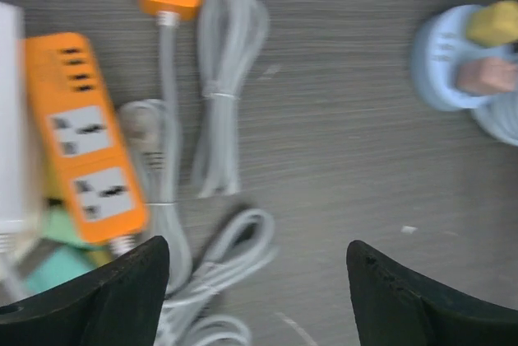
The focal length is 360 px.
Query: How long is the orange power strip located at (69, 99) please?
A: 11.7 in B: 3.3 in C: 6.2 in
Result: C
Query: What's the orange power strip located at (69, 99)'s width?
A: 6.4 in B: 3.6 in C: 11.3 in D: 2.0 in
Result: D
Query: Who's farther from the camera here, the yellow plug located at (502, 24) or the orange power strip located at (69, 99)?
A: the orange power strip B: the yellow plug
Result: B
